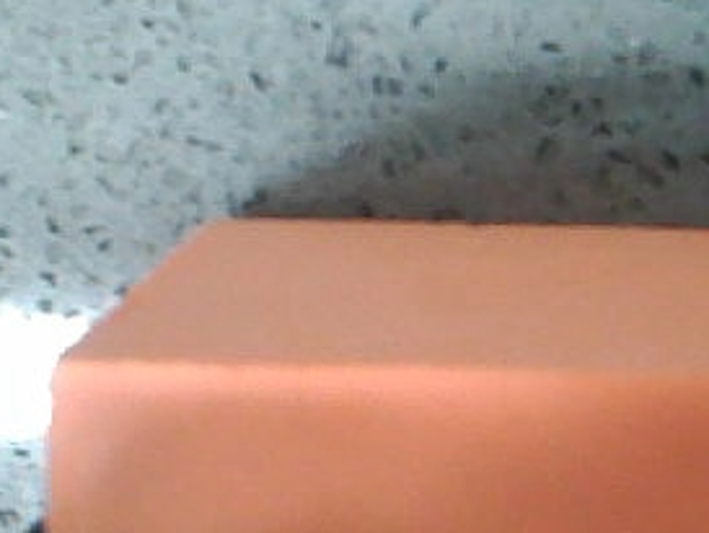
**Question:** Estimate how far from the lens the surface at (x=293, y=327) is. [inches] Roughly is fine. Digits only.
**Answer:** 4

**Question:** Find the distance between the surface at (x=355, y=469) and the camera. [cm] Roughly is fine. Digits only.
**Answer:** 9

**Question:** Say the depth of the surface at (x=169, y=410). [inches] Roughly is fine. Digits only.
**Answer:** 4

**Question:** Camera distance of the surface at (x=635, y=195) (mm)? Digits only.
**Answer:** 147

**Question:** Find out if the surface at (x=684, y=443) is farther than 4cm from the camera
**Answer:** Yes.

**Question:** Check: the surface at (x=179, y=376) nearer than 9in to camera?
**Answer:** Yes.

